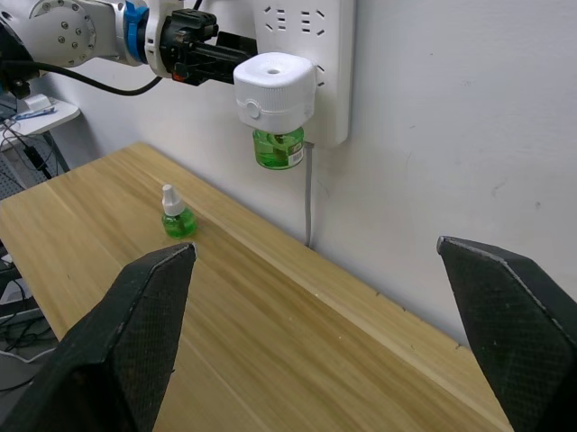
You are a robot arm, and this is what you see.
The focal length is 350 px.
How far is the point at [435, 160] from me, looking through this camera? approximately 320 mm
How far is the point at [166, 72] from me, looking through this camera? approximately 330 mm
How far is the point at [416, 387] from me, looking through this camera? approximately 351 mm
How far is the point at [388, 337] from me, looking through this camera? approximately 395 mm
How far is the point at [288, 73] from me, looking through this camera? approximately 263 mm
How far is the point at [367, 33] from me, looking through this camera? approximately 290 mm
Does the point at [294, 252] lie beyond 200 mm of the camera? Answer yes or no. yes
